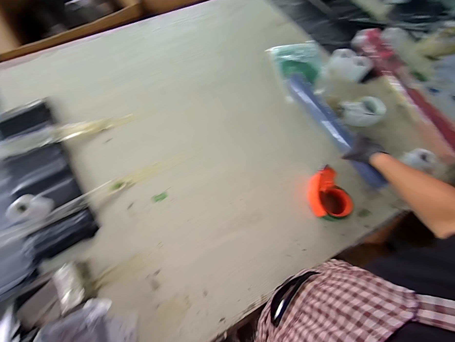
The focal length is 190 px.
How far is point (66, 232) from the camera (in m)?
0.527
